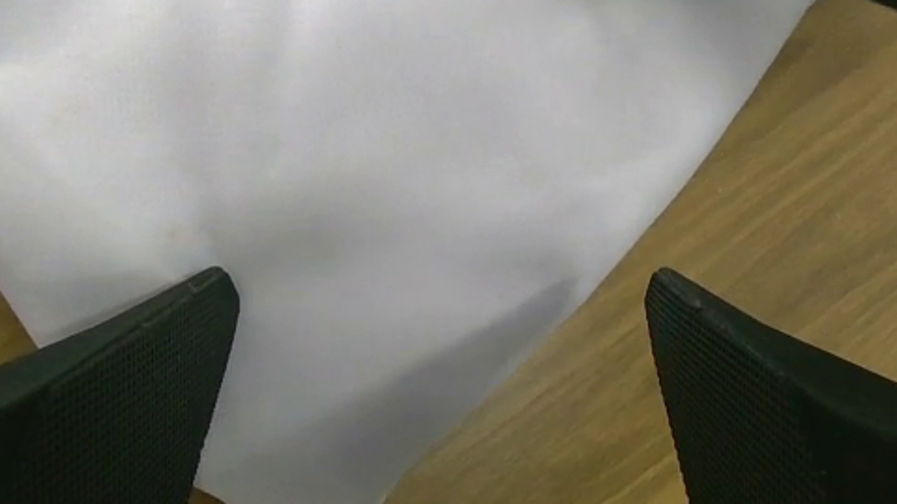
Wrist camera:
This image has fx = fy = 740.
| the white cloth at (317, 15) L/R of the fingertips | left |
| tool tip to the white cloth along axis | 0.039 m |
